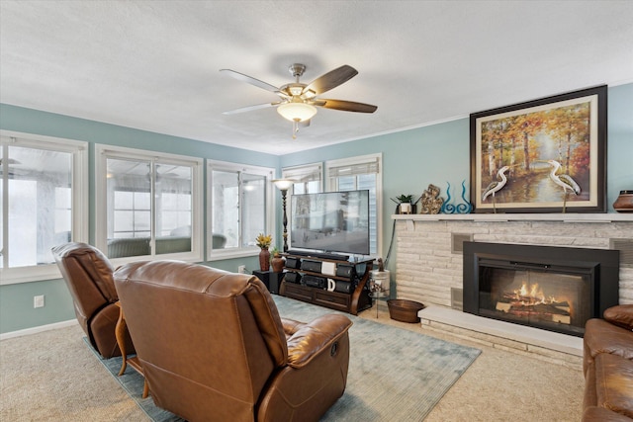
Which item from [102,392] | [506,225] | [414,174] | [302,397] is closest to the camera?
[302,397]

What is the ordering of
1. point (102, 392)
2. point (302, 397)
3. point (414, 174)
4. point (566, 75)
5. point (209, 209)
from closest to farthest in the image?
point (302, 397) < point (102, 392) < point (566, 75) < point (414, 174) < point (209, 209)

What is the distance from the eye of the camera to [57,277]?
11.6ft

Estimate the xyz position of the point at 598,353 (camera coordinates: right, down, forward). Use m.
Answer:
(1.66, 0.84, 1.83)

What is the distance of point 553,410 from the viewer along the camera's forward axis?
1.98 m

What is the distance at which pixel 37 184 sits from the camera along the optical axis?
3477mm

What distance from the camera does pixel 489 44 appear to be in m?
2.13

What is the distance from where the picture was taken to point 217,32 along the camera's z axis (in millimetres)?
1979

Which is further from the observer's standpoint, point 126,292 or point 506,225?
point 506,225

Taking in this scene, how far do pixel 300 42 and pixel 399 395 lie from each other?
8.21 ft

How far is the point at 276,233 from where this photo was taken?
5809 mm

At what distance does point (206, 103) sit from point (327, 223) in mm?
2245

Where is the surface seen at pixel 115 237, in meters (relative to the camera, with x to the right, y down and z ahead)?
(-2.59, 0.34, 4.00)

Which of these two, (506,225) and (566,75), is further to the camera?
(506,225)

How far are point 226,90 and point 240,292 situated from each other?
2.29 meters

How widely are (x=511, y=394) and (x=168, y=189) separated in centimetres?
450

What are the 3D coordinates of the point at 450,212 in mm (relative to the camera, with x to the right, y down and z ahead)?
(1607, 24, 3732)

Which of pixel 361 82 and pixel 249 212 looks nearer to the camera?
pixel 361 82

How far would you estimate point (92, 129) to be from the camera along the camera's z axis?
12.4 feet

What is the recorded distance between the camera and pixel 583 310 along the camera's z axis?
2.84m

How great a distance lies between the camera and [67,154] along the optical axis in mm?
3658

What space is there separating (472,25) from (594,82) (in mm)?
1703

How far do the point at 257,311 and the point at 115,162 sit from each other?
3.76 metres
